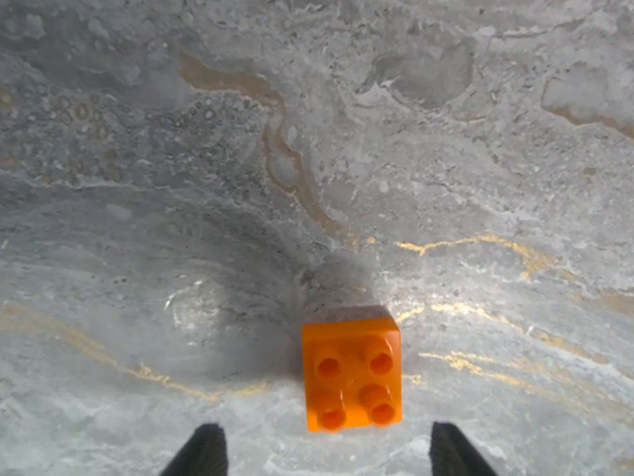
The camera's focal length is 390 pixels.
The orange brick at (351,352) is roughly 31 mm across.
The depth at the orange brick at (351,352) is 123 mm.
